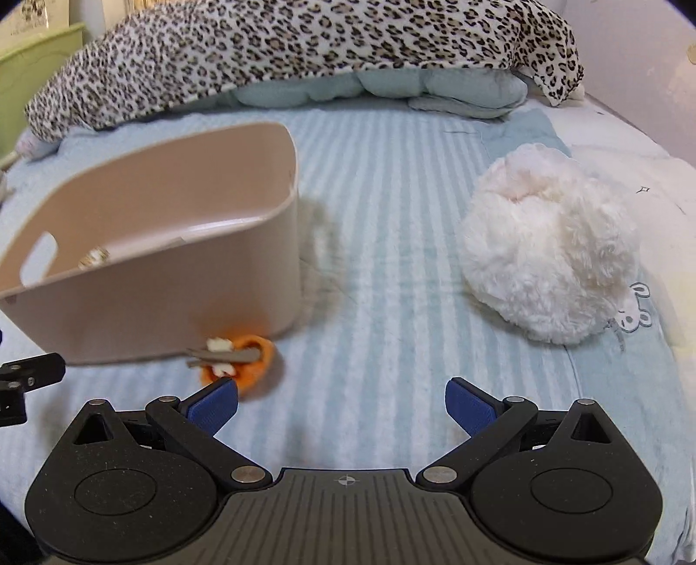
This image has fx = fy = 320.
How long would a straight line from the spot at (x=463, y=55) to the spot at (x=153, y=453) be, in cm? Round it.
~73 cm
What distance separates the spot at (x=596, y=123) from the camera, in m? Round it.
I'd say 0.49 m.
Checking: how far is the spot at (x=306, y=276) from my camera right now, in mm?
About 306 mm from the camera.
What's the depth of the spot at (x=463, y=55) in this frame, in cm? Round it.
Looks like 48 cm.
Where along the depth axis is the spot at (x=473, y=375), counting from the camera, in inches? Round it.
Around 9 in.
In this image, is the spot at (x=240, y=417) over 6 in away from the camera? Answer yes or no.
yes
